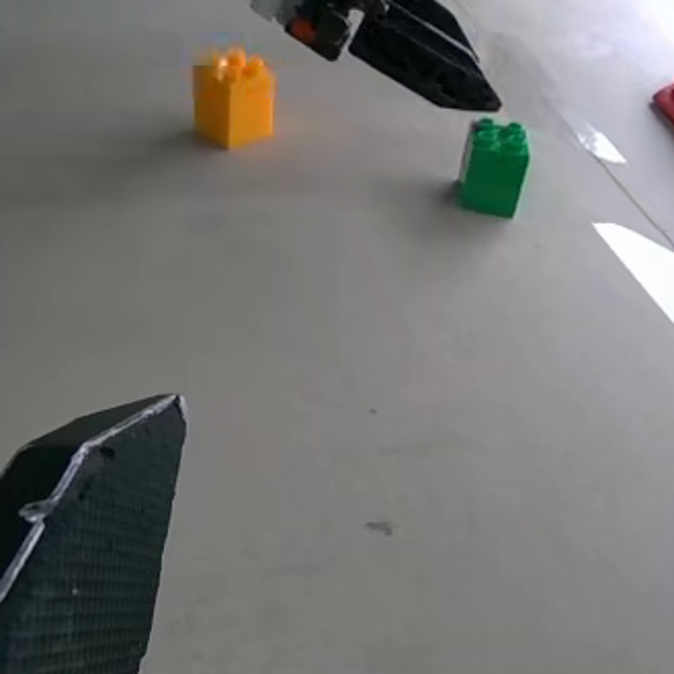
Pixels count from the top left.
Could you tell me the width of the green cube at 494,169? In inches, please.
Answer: I'd say 1.2 in.
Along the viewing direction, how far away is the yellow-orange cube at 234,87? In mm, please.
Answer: The yellow-orange cube at 234,87 sits about 415 mm away.
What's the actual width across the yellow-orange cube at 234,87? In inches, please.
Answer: I'd put it at 1.6 in.
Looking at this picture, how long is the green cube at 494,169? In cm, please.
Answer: Maybe 4.4 cm.
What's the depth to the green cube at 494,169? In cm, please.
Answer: About 40.0 cm.
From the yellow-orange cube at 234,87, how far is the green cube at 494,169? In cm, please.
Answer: Looks like 14.1 cm.
